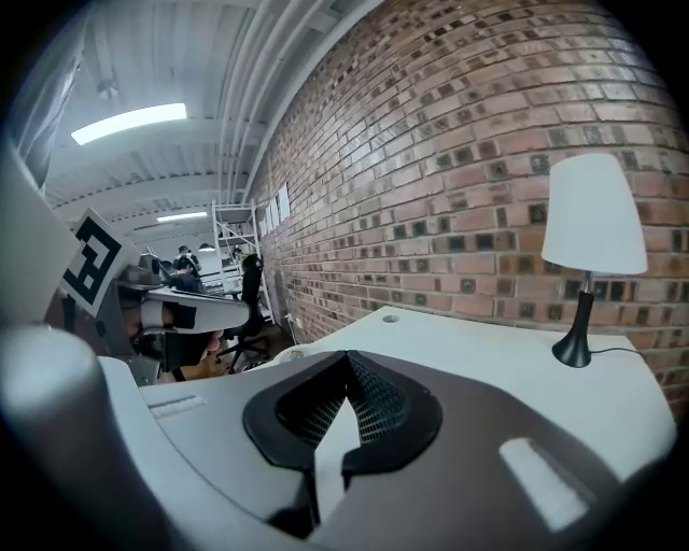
Tell me if the roll located at x=290, y=352 is beyond 70 centimetres from the camera.
No
Give me the depth of the point at x=210, y=177.
239.3 centimetres
Now find how far the roll located at x=290, y=352 is from the point at x=446, y=368.
32.7 centimetres
Okay, how far behind the point at x=457, y=155 does the point at x=340, y=151 sit?
33.1 centimetres
